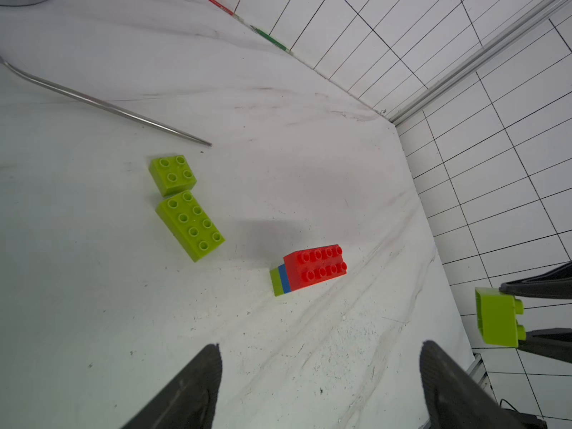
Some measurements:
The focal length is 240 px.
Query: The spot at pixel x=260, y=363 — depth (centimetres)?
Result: 26.3 centimetres from the camera.
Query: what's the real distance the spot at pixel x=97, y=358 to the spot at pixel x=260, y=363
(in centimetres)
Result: Straight line: 14.0 centimetres.
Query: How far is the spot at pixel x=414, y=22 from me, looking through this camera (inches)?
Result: Close to 20.4 inches.
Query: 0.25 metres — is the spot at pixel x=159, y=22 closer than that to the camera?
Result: No.
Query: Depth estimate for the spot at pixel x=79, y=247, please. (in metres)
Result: The depth is 0.217 metres.
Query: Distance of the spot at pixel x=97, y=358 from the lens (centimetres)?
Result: Somewhere near 19.8 centimetres.
